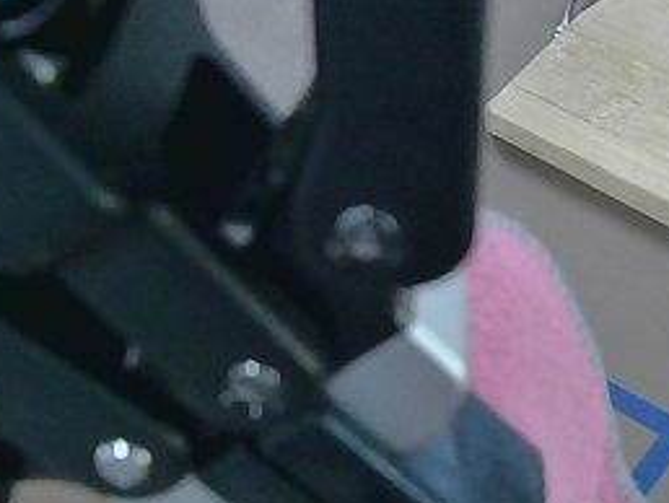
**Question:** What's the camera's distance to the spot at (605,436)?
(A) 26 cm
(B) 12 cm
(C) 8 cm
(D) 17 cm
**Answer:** (D) 17 cm

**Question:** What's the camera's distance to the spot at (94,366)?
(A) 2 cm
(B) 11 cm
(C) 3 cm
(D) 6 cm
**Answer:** (B) 11 cm

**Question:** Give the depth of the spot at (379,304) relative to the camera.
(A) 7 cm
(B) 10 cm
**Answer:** (B) 10 cm

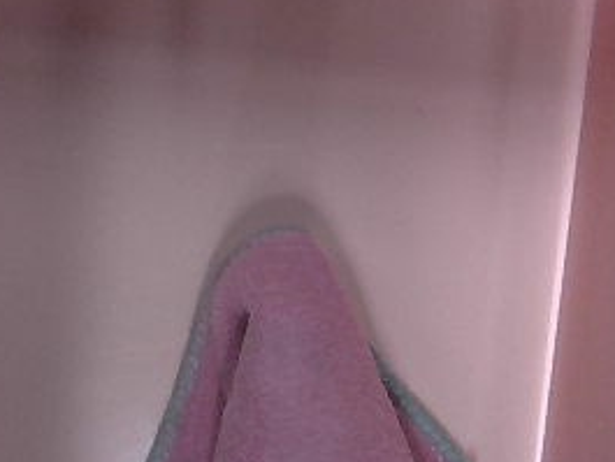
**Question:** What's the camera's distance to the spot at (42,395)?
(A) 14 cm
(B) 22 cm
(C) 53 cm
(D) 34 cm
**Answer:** (D) 34 cm

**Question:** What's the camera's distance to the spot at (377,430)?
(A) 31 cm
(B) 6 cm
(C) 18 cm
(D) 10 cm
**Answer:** (A) 31 cm

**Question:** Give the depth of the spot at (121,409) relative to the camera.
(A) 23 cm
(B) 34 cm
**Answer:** (B) 34 cm

